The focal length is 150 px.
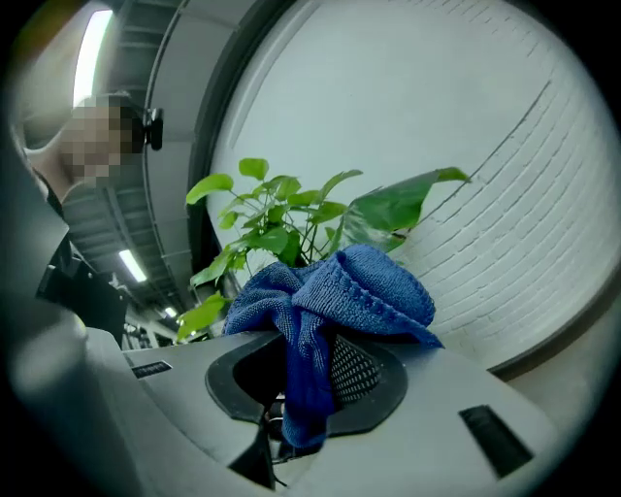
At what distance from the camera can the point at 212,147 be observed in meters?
1.68

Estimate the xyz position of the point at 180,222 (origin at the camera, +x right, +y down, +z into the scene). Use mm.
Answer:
(-2244, -457, 2015)

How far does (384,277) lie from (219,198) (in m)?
2.32

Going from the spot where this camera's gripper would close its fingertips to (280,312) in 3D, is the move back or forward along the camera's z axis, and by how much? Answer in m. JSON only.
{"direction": "back", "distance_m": 0.021}

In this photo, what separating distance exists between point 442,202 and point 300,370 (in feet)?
2.20

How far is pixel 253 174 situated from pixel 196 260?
4027 millimetres

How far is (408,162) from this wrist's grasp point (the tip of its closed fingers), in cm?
67.6

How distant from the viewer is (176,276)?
2.95m

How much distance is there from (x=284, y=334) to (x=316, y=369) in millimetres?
32

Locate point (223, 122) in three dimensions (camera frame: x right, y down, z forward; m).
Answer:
(-1.153, -1.661, 1.396)

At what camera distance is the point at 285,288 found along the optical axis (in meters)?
0.10

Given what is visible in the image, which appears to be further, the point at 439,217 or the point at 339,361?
the point at 439,217

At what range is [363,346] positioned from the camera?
6.5 centimetres

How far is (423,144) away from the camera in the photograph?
41.9cm

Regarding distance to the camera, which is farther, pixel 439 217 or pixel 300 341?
pixel 439 217

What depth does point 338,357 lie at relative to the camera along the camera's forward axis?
0.08 meters

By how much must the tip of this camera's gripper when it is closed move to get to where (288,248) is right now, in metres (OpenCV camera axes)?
(-0.061, -0.054, 0.325)

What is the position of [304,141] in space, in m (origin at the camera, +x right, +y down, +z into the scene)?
(-0.045, -0.646, 0.762)

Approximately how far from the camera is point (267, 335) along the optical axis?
77 mm

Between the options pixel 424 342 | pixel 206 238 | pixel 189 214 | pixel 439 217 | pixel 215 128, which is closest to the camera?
pixel 424 342

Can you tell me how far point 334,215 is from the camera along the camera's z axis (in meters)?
0.40

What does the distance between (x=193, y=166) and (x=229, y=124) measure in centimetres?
96.3

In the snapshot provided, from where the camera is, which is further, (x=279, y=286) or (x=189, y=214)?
(x=189, y=214)

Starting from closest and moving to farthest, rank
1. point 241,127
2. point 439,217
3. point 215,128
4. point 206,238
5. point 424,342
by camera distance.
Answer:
point 424,342, point 439,217, point 241,127, point 215,128, point 206,238

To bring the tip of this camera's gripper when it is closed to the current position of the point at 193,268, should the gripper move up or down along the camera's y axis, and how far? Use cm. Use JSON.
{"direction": "down", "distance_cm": 46.4}

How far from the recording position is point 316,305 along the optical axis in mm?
81

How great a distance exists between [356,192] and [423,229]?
0.34 metres
